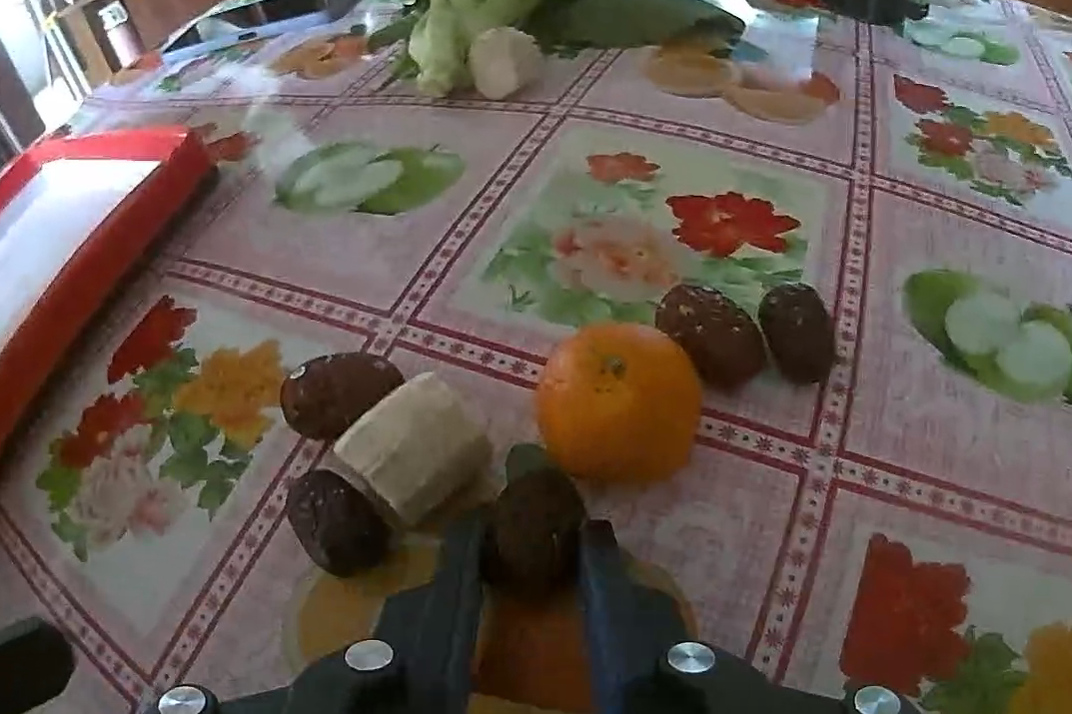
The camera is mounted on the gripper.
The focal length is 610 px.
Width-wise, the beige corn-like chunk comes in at 0.027 metres.
